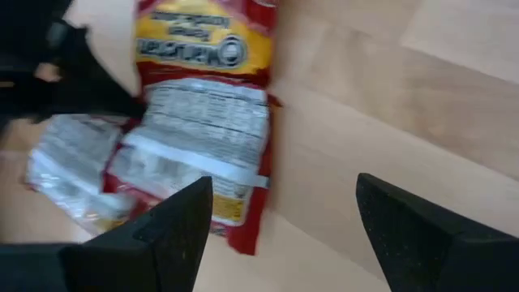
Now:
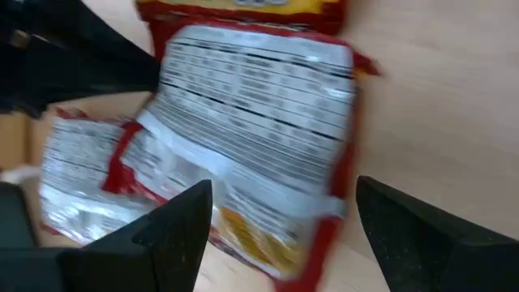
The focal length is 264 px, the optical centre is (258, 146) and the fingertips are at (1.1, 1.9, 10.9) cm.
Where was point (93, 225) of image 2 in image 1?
[80, 198]
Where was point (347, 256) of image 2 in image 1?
[272, 220]
